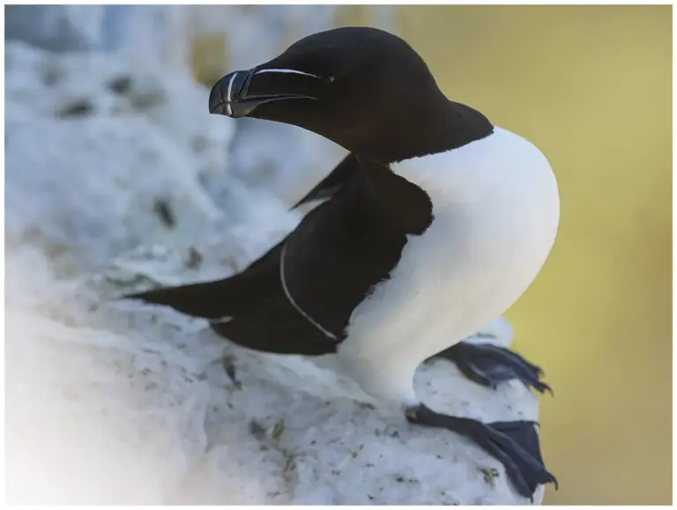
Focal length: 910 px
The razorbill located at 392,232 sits 46.9 cm from the camera.
